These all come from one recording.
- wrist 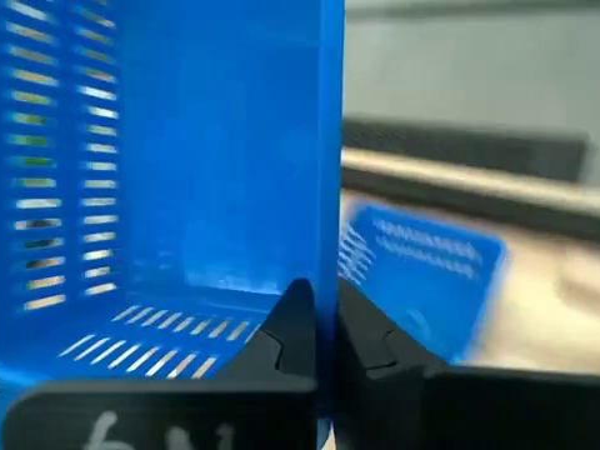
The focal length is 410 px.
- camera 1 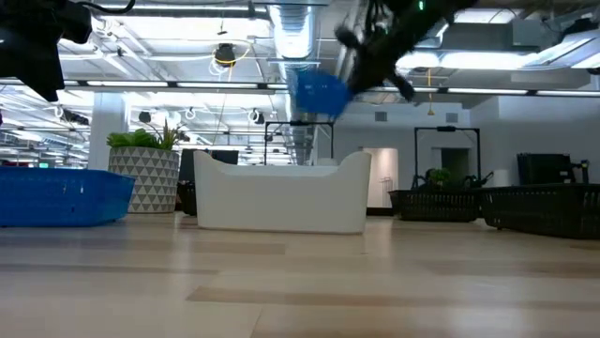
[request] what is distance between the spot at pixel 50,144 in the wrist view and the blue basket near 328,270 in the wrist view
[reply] 12.7 cm
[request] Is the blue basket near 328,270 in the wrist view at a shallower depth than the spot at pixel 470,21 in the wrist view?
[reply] yes
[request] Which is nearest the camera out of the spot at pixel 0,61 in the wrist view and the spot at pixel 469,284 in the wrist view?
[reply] the spot at pixel 0,61 in the wrist view
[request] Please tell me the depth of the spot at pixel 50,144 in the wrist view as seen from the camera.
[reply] 15.0 cm
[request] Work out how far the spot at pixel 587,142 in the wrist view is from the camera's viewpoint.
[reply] 94.8 cm
